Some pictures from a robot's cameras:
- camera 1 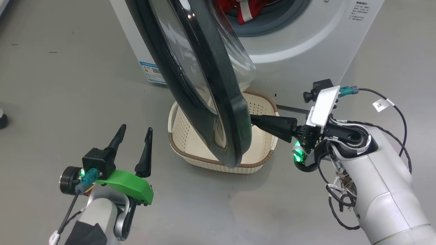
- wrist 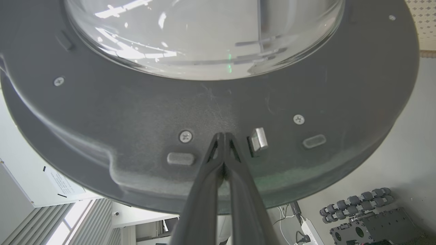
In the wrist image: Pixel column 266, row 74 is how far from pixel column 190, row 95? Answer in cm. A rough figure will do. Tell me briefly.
It's about 7 cm.

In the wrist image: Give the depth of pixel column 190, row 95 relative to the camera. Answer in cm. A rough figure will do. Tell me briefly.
14 cm or so.

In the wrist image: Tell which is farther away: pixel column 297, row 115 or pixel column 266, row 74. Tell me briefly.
Pixel column 266, row 74 is farther.

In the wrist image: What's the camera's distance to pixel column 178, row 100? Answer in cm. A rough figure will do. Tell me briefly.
The depth is 14 cm.

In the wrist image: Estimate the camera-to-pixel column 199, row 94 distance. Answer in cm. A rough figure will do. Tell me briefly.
14 cm from the camera.

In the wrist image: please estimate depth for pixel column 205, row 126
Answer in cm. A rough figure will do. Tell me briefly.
About 13 cm.

